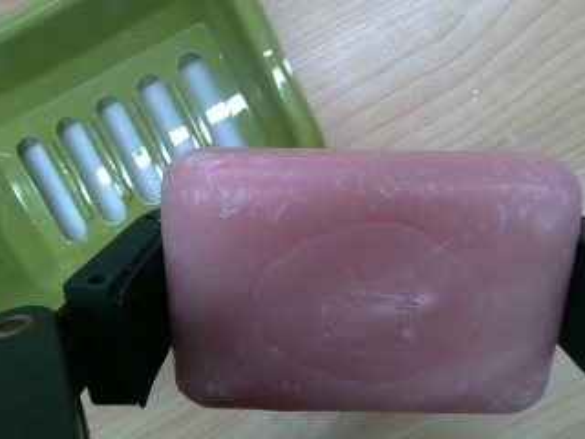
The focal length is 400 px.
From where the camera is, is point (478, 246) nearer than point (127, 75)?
Yes

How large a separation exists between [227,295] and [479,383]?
0.05 metres

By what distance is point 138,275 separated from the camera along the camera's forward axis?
7.3cm

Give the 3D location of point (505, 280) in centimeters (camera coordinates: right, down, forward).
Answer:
(3.9, 1.1, 7.0)

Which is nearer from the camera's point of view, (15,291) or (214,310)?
(214,310)

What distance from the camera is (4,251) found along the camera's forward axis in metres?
0.15

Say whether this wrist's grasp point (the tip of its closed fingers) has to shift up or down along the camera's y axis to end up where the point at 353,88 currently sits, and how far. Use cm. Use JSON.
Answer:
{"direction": "up", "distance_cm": 5.4}

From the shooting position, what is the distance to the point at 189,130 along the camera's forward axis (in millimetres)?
153

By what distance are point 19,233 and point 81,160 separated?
0.116ft

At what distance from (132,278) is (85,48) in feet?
0.36

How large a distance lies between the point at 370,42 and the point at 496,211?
0.11 m

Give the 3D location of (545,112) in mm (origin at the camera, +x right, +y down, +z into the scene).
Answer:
(101, -43, 152)

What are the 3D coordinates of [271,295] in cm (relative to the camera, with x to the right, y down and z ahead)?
(-0.4, 1.4, 7.3)

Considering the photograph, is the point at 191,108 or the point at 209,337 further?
the point at 191,108

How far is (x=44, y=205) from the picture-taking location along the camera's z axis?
158mm

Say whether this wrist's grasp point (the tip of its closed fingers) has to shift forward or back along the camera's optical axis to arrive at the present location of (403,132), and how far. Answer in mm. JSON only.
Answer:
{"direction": "forward", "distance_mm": 46}

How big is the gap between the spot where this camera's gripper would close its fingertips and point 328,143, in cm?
5.8

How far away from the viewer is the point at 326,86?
0.16 metres

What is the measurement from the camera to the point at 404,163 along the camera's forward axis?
6.8 cm

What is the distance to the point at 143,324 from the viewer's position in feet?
0.25

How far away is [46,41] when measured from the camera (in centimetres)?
13.2

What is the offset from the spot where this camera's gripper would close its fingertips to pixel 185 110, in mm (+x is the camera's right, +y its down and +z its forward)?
(-56, -43, 41)

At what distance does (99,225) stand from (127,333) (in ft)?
0.34

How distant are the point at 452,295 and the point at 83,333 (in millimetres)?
65

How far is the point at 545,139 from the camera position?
0.503 feet
